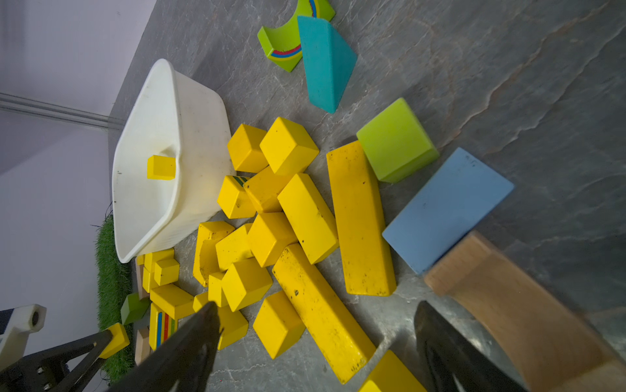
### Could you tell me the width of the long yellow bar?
0.032 metres

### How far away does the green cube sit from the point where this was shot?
0.114 metres

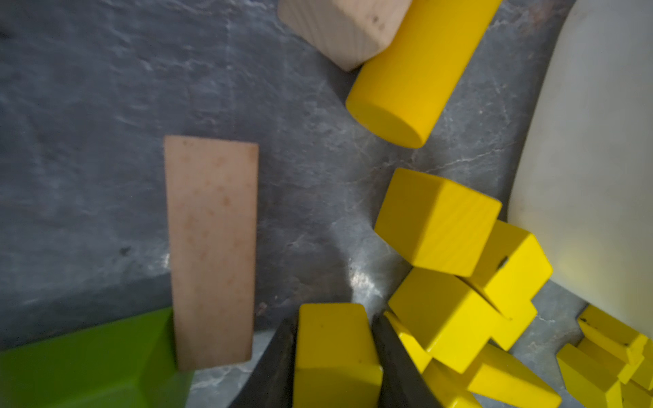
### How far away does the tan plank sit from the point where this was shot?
0.072 metres

